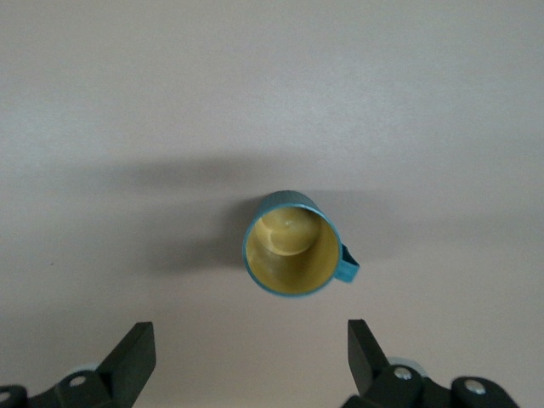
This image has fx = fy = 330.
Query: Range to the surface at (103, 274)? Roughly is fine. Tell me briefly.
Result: From where the picture was taken, the surface at (103, 274) is about 0.38 m away.
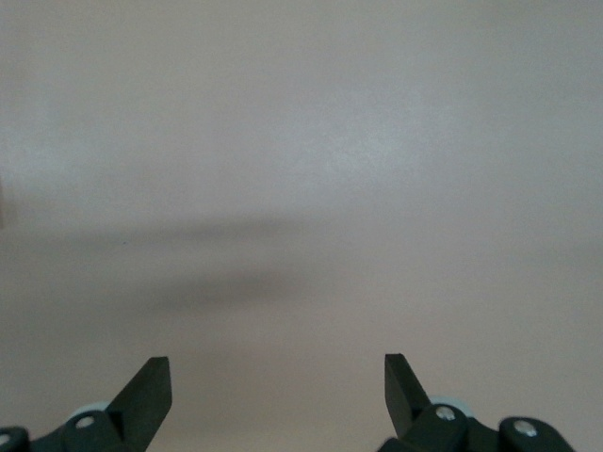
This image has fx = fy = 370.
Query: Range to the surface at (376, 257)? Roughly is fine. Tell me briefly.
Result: From where the picture was taken, the surface at (376, 257) is about 0.55 m away.
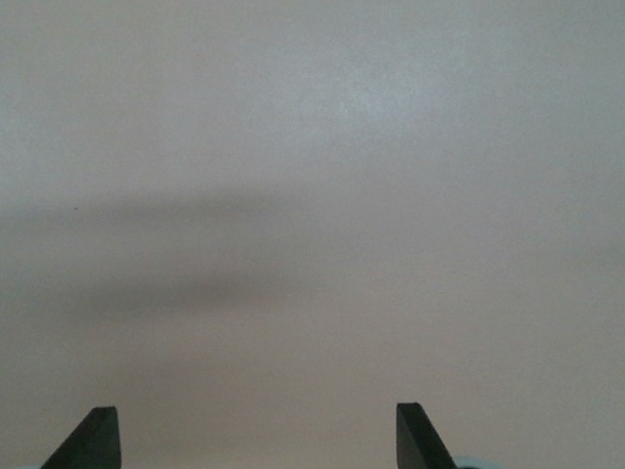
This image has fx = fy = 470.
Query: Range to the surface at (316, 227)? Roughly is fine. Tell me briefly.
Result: From where the picture was taken, the surface at (316, 227) is about 0.56 m away.
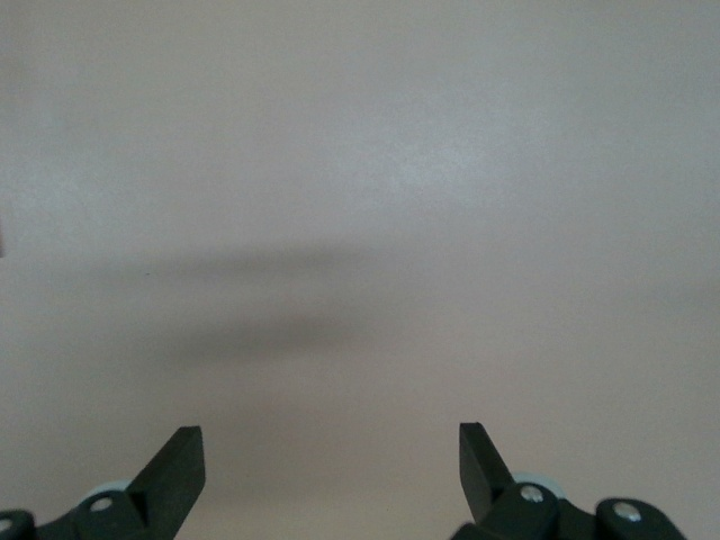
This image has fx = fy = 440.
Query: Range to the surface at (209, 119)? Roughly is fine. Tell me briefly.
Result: From where the picture was taken, the surface at (209, 119) is about 0.51 m away.
